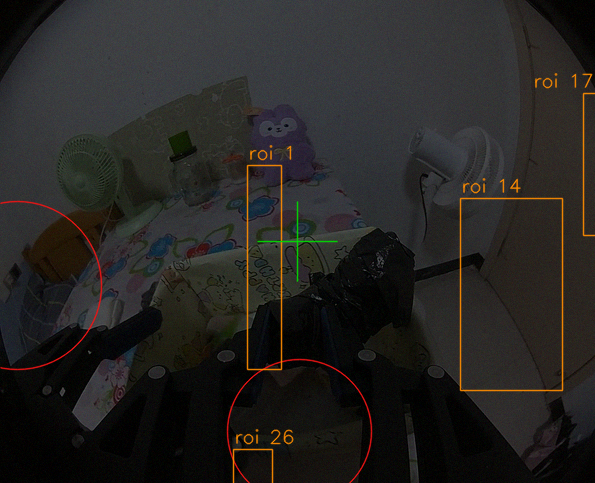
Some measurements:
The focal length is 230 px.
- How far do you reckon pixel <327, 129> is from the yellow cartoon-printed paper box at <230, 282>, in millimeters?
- 552mm
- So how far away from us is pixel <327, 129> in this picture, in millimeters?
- 573mm
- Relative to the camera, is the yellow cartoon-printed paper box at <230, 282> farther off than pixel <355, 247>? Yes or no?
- Yes
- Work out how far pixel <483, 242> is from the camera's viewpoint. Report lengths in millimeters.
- 948mm
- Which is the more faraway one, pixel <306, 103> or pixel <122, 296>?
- Pixel <306, 103>
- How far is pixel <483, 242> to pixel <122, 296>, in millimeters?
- 1494mm
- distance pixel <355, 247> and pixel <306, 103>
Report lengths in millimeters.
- 563mm
